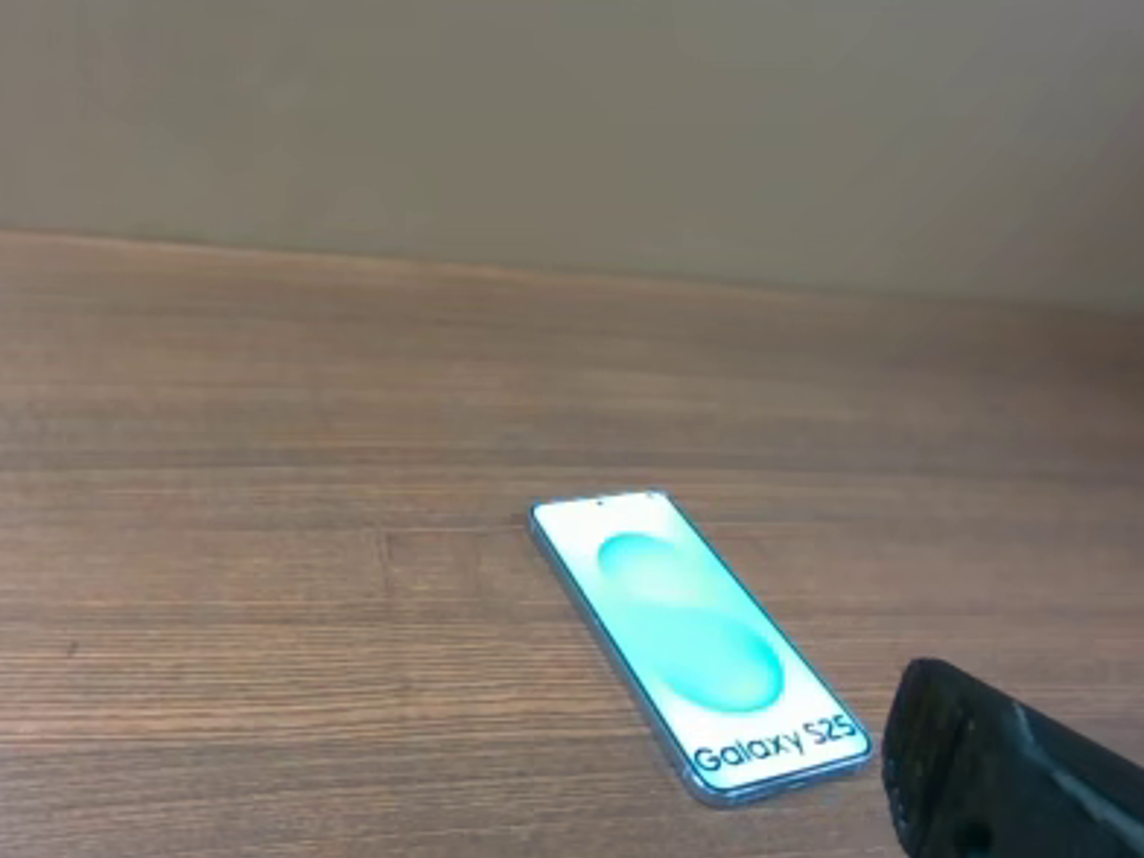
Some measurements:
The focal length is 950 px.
With x growing to the right, is centre_x minus the phone's x greater than zero?
no
Were the phone exchanged with an item placed at the very middle of the picture, in which direction, right or left, would the phone be carried?
left
